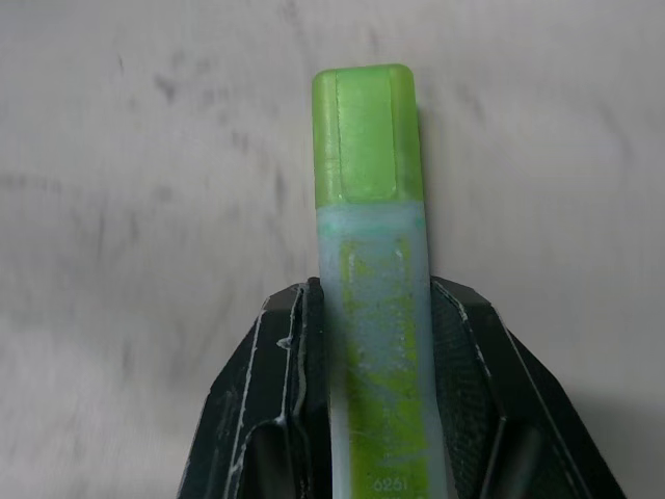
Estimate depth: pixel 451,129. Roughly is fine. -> 11 centimeters.
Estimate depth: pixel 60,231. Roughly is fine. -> 11 centimeters.
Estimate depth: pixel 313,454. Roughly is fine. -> 6 centimeters.
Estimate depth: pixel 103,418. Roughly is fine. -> 10 centimeters.
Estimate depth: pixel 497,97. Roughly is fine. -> 11 centimeters.
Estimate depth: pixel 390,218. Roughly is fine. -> 9 centimeters.
